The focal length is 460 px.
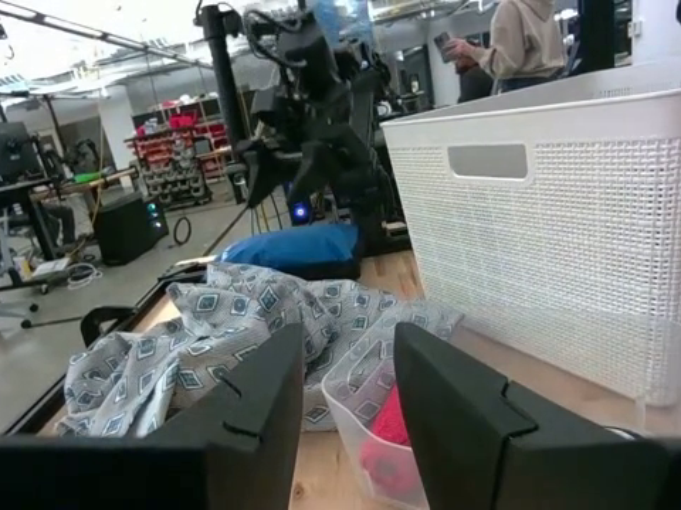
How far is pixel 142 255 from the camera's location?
471.2cm

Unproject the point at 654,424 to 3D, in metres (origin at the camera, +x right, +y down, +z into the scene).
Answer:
(0.211, 0.115, 0.321)

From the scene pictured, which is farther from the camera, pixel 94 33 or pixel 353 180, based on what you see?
pixel 94 33

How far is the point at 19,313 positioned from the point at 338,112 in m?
3.794

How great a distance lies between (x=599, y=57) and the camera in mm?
678

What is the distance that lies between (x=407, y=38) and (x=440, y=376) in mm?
5766

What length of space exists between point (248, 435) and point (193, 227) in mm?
5520

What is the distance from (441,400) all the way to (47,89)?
6.412 meters

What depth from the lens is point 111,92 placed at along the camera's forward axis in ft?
17.406

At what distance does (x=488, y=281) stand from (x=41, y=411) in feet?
1.542

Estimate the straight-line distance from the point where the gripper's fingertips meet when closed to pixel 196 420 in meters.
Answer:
0.054

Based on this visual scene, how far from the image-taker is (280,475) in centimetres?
7.2

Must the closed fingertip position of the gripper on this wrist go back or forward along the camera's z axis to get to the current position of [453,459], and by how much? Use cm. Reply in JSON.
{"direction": "back", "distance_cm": 3.4}

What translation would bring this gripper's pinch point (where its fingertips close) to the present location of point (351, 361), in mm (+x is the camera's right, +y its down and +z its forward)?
(5, 68, 268)

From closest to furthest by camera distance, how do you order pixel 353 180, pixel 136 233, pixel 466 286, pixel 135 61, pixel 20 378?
pixel 466 286
pixel 353 180
pixel 20 378
pixel 136 233
pixel 135 61

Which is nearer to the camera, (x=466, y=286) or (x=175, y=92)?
(x=466, y=286)

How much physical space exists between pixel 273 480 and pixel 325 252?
56.1 cm

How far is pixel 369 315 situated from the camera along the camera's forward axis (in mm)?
416

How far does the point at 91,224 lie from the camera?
4.433 meters

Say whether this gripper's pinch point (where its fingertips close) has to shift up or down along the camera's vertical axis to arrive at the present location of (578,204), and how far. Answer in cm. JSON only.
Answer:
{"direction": "up", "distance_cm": 5.4}

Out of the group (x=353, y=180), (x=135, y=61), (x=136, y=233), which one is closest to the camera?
(x=353, y=180)

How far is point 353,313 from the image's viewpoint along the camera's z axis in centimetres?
41.5

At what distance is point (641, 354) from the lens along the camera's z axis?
330 millimetres

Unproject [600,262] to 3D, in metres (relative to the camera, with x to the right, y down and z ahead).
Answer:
(0.176, 0.005, 0.323)

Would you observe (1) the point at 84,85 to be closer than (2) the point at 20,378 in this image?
No

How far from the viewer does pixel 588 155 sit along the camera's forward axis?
0.984 feet

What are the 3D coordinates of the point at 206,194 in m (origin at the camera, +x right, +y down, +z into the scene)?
(-1.700, -0.759, 5.700)
